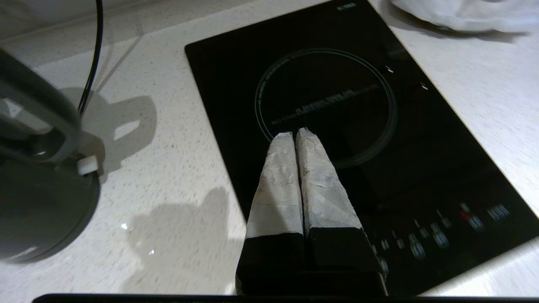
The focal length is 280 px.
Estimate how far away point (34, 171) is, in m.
0.254
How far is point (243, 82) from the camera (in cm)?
40.8
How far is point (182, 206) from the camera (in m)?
0.340
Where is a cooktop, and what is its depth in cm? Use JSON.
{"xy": [420, 138], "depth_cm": 36.2}
